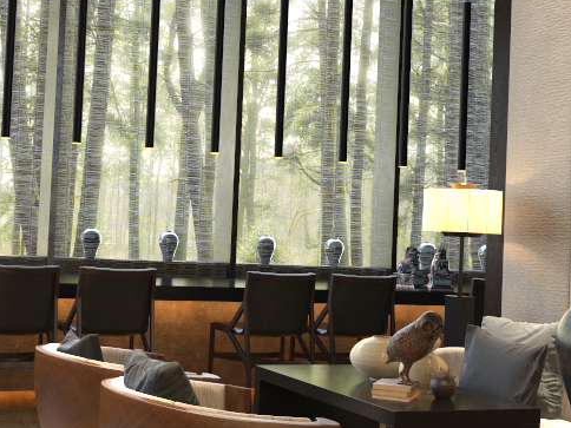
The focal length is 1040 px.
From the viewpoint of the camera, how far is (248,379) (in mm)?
6213

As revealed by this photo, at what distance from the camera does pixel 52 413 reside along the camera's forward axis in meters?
3.70

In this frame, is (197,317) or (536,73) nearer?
(536,73)

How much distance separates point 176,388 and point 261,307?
341 cm

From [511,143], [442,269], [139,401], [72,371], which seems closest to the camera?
[139,401]

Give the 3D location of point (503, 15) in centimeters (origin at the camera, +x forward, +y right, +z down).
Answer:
(550, 111, -102)

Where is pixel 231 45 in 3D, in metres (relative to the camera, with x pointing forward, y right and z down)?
(8.53, -0.44, -1.38)

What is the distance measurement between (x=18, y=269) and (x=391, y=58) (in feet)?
15.0

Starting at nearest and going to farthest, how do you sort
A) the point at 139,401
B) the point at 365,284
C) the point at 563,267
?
the point at 139,401
the point at 563,267
the point at 365,284

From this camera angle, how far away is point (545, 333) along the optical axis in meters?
4.61

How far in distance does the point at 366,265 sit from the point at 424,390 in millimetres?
5194

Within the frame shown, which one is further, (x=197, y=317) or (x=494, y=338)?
(x=197, y=317)

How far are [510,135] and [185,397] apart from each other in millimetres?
3000

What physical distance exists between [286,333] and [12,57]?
2.42 meters

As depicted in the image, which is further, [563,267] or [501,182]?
[501,182]

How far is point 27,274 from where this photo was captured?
5.61 m

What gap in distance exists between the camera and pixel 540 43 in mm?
5253

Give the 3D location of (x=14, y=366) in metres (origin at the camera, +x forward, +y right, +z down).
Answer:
(5.64, -1.49, 0.84)

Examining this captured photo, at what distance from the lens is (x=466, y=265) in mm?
25355

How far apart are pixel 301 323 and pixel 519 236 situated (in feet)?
5.44

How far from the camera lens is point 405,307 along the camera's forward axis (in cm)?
769

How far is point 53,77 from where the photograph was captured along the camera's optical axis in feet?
25.5

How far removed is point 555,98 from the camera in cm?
515
